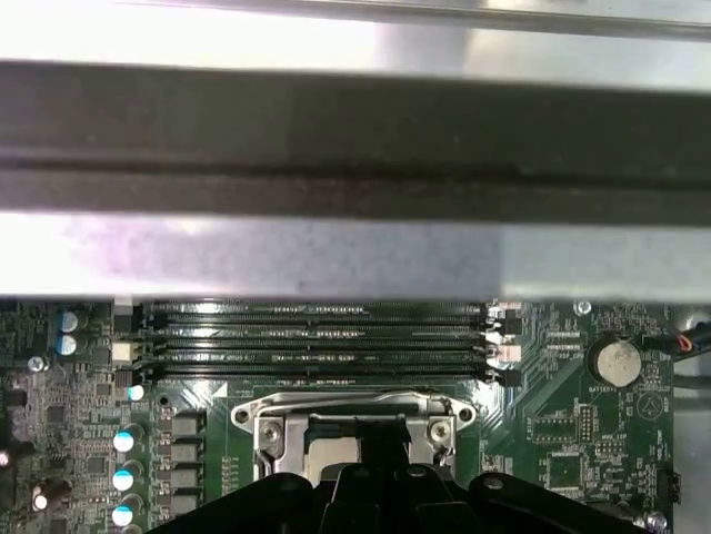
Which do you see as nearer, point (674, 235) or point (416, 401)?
point (674, 235)

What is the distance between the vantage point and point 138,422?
7.14 inches

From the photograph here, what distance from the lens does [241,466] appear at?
0.18 meters

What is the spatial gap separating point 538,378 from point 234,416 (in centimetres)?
13.2

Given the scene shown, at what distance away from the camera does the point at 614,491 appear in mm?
195

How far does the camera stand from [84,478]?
18.0cm

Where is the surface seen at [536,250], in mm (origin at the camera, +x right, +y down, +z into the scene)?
(16, -2, 38)

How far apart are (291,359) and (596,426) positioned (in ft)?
0.46

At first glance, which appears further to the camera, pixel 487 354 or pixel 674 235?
pixel 487 354

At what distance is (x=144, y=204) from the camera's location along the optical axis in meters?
0.04

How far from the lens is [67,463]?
0.18m

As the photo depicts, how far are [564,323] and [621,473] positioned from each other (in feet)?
0.24

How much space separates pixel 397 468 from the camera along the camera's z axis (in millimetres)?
118

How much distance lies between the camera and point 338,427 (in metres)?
0.18

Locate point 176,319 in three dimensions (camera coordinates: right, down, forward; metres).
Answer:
(-0.073, 0.019, 0.180)

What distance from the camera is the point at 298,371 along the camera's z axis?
185 mm

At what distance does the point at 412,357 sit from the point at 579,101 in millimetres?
158

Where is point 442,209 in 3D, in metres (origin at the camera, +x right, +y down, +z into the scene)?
(0.008, -0.005, 0.038)

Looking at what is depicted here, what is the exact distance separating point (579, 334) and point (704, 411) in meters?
0.09

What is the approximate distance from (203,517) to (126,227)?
0.07m

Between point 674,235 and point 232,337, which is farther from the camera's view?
point 232,337
